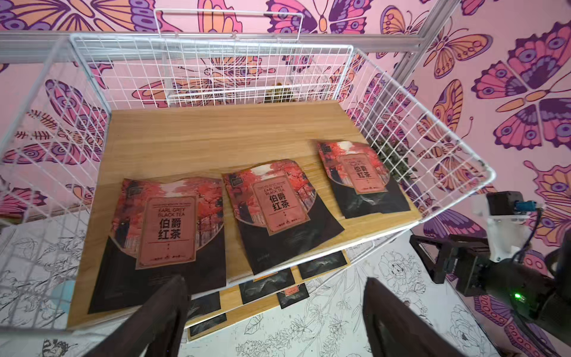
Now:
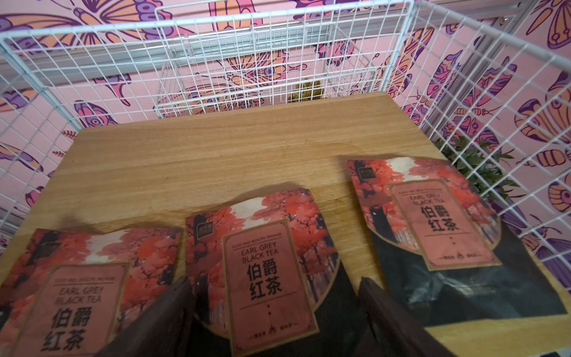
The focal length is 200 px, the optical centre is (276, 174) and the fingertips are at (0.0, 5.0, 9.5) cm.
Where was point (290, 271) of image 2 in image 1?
[292, 197]
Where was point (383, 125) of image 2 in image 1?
[335, 122]
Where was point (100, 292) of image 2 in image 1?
[183, 211]
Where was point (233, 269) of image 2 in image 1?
[261, 198]
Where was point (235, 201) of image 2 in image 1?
[252, 165]
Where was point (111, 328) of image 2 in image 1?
[195, 228]
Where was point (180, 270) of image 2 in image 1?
[226, 201]
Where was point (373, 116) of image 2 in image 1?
[328, 116]
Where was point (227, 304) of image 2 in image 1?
[261, 213]
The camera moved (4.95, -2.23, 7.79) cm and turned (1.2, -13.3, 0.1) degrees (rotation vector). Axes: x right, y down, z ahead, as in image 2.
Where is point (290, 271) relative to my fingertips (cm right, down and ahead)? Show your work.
Match in image 1: (292, 197)
Lens distortion: small
With the camera's turn undone = (292, 197) rotated by (-1.2, 13.3, -0.1) degrees = (341, 202)
Disparity in y = 202 - 271 = -69 px
Pixels from centre = 202 - 174 = 28 px
Depth = (focal length * move down - pixels from centre * move ahead) / disparity = (200 * (-2.23) - 28 * 7.79) / (-69) = (-446 - 218.12) / (-69) = -664.12 / (-69) = 9.6 cm
Right of the camera ~ 0.7 cm
Down from the camera ~ 4.4 cm
From the fingertips = (right, down, depth) - fingertips = (0.7, 4.4, 9.6) - (0.0, 5.0, 9.5) = (0.7, -0.6, 0.1) cm
Between the fingers? yes
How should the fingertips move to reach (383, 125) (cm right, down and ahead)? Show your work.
Match in image 1: (335, 122)
Lens distortion: small
With the camera's turn undone = (335, 122) rotated by (-1.2, 13.3, -0.1) degrees = (390, 121)
Disparity in x = 390 - 383 = 7 px, too small to triangulate
Depth ~ 17.5 cm
Right of the camera ~ 9.4 cm
Down from the camera ~ -4.0 cm
From the fingertips = (right, down, depth) - fingertips = (9.4, -4.0, 17.5) - (0.0, 5.0, 9.5) = (9.4, -9.0, 8.0) cm
Between the fingers? no
